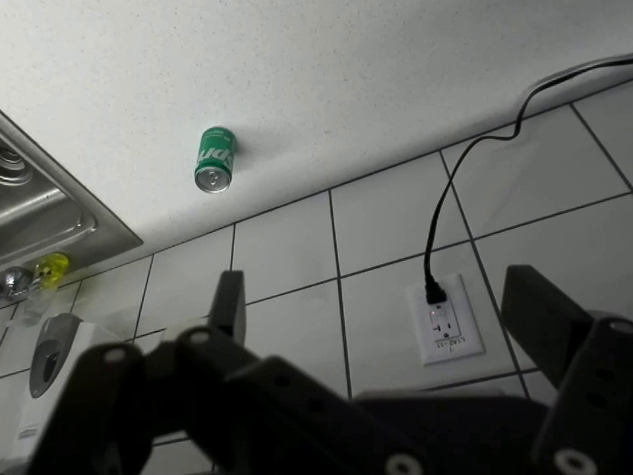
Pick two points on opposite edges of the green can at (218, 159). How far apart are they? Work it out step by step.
Actual span ≈ 5.2 cm
Opposite edges: (198, 157), (233, 161)
Span in pixels = sqrt((233 - 198)^2 + (161 - 157)^2) = 35 px
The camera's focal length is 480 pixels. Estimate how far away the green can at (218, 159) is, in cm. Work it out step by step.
Depth = focal length * actual span / span in pixels = 480 * 5.2 / 35 = 71.3 cm
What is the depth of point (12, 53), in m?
0.690
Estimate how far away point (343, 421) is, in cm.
8.1
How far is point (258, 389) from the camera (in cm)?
9.0
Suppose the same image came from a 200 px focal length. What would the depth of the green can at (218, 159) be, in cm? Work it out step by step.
Depth = focal length * actual span / span in pixels = 200 * 5.2 / 35 = 29.7 cm
